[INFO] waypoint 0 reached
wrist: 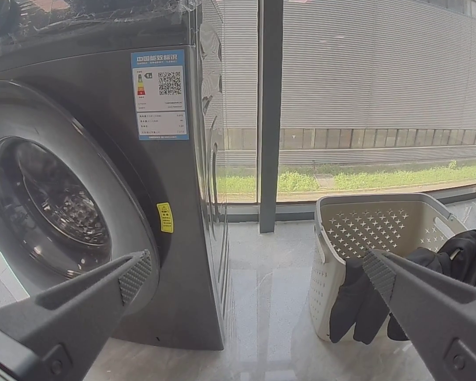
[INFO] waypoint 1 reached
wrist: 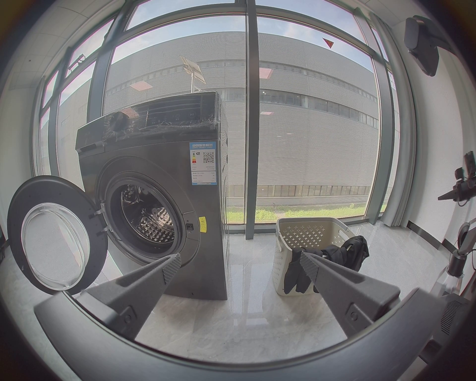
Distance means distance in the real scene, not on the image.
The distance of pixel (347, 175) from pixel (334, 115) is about 57.0 centimeters.
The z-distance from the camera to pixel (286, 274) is 41.4 centimeters.
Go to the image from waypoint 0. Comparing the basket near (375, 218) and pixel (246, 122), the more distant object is pixel (246, 122).
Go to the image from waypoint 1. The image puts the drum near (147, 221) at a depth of 48.7 centimeters.
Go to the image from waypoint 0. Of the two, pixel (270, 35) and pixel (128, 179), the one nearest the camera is pixel (128, 179).
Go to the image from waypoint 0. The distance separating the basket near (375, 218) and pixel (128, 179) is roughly 65.8 centimeters.
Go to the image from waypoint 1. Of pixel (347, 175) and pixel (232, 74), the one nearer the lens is pixel (232, 74).
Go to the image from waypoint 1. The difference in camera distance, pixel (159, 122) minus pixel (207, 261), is -14.8 centimeters.
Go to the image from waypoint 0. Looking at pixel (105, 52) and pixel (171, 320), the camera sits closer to pixel (105, 52).
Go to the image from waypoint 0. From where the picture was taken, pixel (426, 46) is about 69.5 centimeters away.
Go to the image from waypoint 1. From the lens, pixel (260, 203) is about 107.1 centimeters away.
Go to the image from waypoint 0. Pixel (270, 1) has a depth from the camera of 55.9 centimeters.
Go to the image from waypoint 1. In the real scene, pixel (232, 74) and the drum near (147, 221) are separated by 109.3 centimeters, point to point.
